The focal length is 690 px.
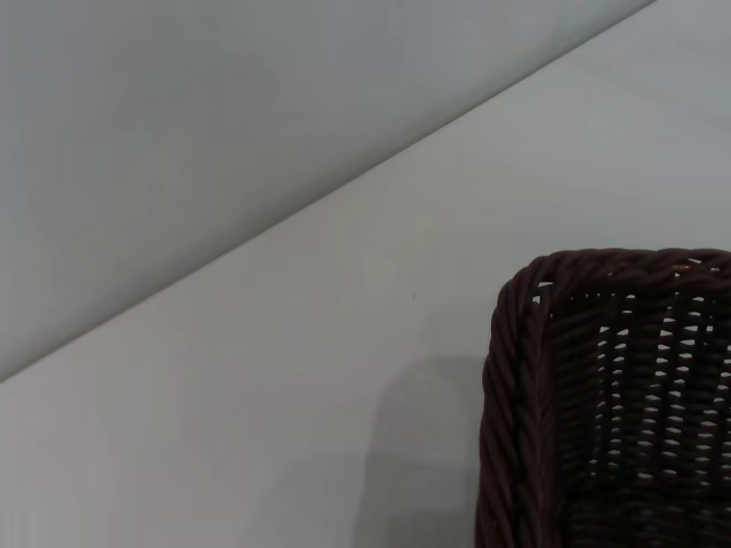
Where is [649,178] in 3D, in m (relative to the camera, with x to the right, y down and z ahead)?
(0.169, -0.057, 0.407)

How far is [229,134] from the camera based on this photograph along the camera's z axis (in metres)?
0.327

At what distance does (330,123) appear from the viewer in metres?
0.372

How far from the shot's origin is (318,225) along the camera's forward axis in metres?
0.377

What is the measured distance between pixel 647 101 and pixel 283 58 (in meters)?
0.263

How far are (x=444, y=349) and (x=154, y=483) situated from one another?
0.139 metres

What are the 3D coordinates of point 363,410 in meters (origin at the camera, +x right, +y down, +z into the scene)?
(0.003, 0.059, 0.306)

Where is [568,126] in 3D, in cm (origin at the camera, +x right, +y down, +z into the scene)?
(13.2, -9.5, 44.0)

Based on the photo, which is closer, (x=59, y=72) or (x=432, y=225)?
(x=59, y=72)

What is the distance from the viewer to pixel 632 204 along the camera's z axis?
0.392 meters

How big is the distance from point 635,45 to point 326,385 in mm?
359

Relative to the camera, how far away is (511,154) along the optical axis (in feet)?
1.381

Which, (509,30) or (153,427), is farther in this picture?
(509,30)

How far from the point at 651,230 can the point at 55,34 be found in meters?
0.301

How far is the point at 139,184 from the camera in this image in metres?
0.310

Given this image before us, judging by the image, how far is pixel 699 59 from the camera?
493 millimetres

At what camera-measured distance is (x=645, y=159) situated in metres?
0.418

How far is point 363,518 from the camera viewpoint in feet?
0.899

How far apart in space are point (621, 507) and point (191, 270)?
0.233 m

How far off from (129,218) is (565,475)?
0.217 m
